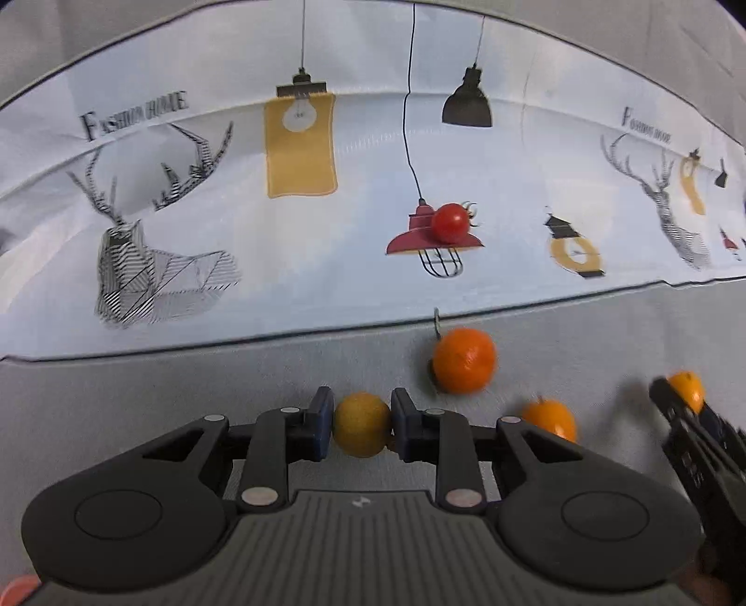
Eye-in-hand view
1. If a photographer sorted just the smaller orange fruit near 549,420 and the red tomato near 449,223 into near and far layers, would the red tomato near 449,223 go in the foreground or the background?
the background
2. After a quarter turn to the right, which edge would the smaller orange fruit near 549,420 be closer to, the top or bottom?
bottom
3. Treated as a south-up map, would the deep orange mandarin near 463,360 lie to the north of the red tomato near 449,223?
yes
